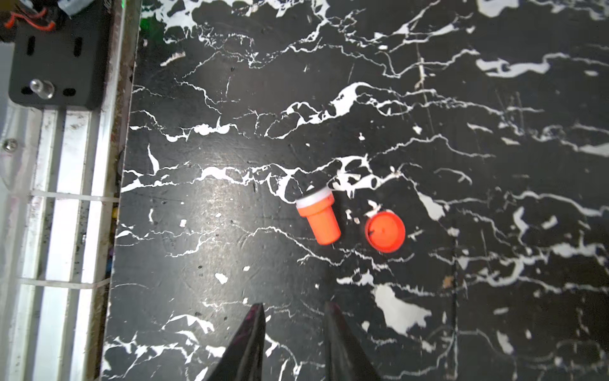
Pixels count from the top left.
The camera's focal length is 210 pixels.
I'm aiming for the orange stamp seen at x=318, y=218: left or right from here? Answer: Right
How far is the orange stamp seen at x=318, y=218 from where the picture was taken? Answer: 0.140 meters
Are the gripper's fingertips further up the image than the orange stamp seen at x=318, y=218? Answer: No
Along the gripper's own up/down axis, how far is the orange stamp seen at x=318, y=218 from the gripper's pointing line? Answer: 0.012 meters up
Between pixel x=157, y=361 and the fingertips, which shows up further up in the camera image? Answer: The fingertips
